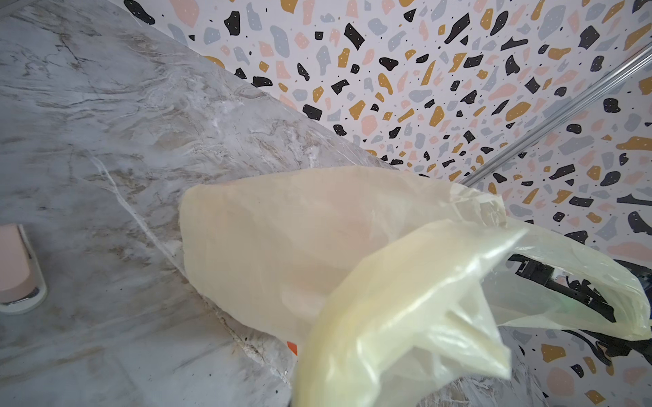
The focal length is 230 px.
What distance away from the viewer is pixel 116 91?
0.324m

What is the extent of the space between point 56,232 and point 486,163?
1076mm

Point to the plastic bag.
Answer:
(282,247)

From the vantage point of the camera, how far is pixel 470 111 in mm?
684

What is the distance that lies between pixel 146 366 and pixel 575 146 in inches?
42.43

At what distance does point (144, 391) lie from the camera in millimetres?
194

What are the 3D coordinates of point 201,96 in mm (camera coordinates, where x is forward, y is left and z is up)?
(416, 220, 196)

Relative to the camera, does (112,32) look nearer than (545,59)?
Yes

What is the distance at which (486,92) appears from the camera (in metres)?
0.645

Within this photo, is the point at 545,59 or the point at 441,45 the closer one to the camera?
the point at 441,45

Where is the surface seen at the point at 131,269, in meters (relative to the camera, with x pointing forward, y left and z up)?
(0.232, 0.194, -0.055)

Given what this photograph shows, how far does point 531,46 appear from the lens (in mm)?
565

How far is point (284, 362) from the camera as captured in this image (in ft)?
0.881

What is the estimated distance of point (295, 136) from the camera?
0.528m

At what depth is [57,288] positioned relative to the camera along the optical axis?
0.196m

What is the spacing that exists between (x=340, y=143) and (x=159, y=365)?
567mm

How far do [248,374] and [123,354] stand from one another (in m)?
0.113

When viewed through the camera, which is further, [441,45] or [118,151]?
[441,45]
